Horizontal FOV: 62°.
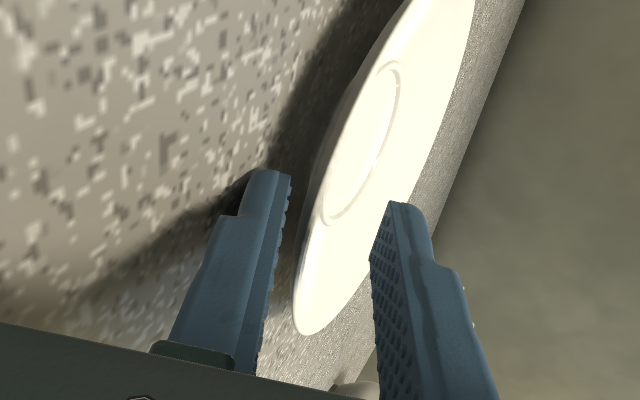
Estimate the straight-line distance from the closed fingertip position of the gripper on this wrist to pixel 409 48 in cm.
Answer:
8.6

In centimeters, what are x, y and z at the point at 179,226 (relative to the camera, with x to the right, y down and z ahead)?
(-3.2, 0.6, 12.3)

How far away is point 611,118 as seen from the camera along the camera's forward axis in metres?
0.59

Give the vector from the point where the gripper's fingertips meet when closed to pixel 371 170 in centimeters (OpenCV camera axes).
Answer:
(2.0, -1.8, 8.7)

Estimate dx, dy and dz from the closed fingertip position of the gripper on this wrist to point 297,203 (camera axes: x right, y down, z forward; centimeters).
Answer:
(-1.1, -0.4, 3.7)

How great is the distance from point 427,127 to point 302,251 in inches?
5.42

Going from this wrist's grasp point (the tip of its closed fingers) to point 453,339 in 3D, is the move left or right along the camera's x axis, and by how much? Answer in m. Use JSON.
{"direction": "right", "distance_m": 0.022}

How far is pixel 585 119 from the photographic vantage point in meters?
0.61

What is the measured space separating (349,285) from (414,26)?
0.12 meters

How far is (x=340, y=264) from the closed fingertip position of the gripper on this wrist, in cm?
8.3

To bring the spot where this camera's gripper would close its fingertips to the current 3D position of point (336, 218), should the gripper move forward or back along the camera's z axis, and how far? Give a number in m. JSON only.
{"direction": "forward", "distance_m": 0.065}

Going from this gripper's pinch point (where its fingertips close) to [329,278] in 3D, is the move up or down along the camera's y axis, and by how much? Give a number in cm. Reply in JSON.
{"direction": "down", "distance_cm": 2.8}

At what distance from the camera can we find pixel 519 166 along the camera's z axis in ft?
2.19

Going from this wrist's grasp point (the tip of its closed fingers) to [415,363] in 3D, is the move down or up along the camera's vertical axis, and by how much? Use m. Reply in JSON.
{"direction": "down", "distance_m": 0.024}

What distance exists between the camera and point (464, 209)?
0.73m

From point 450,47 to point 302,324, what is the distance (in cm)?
13.4

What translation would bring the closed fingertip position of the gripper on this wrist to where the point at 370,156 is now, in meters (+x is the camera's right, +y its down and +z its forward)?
(0.018, -0.023, 0.077)

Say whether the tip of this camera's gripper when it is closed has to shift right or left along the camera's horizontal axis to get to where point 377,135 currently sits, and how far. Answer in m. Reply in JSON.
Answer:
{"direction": "right", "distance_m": 0.021}

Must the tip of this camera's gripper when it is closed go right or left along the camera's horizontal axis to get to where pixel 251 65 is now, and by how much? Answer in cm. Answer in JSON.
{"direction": "left", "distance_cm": 1.9}

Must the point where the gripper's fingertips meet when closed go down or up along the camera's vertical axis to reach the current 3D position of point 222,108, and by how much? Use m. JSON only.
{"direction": "up", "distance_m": 0.025}
